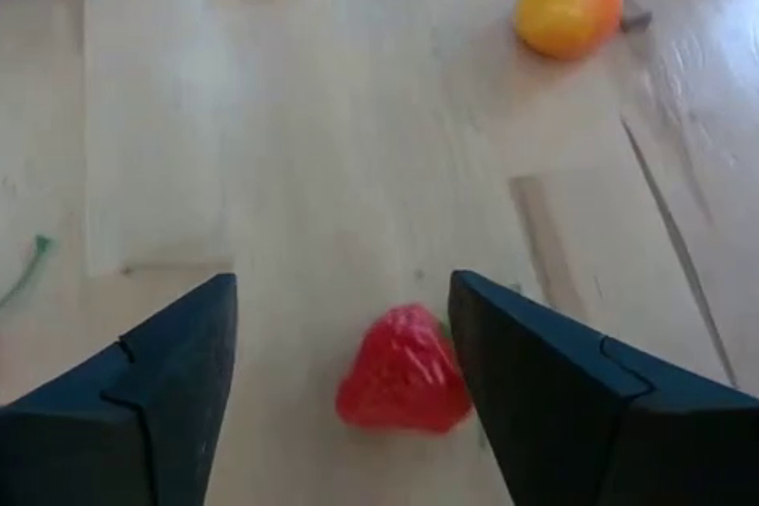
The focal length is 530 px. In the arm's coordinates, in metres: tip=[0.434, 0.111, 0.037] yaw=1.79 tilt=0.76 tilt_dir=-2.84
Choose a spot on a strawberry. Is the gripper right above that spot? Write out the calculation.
Strawberry: pixel (406, 372)
Going straight down, the gripper lands at: (354, 333)
Error right in the image ≈ 0.011 m
Error up in the image ≈ -0.013 m
Image right, in the arm's axes = (cos(yaw), sin(yaw)) = (cos(1.79), sin(1.79)) = (-0.217, 0.976)
Image up, in the arm's axes = (-sin(yaw), cos(yaw)) = (-0.976, -0.217)
Move = error right · image right + error up · image up = 0.011 · (-0.217, 0.976) + (-0.013) · (-0.976, -0.217) = (0.010, 0.014) m
Target = tip + move = (0.434, 0.111) + (0.010, 0.014) = (0.444, 0.125) m
Distance to move = √(0.010² + 0.014²) = 0.017 m
Lined up (within 0.02 m)? 0.017 < 0.02, so yes
